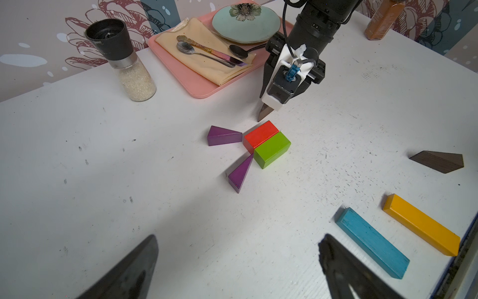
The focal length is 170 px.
Forward gap along the tool axis between gripper tips and the pink tray at <201, 89> in meters?
=> Projected onto the approach axis, the distance from the fingertips to the pink tray at <201, 89> comes to 0.339 meters.
Looking down from my wrist, is the green brick at <271, 149> off to my left? Answer yes or no.
=> No
Robot self-check: advance 0.36 meters in gripper direction; still short of the red brick at <261, 134>? Answer yes or no.
=> No
For this image, determine the depth of the green brick at <271, 149>. (Unit: meters)
=> In camera coordinates, the green brick at <271, 149> has a depth of 0.286 meters.
Lateral offset direction of the pink tray at <201, 89> relative to the TCP: left or right?
=> With respect to the fingers, the pink tray at <201, 89> is located on the left.
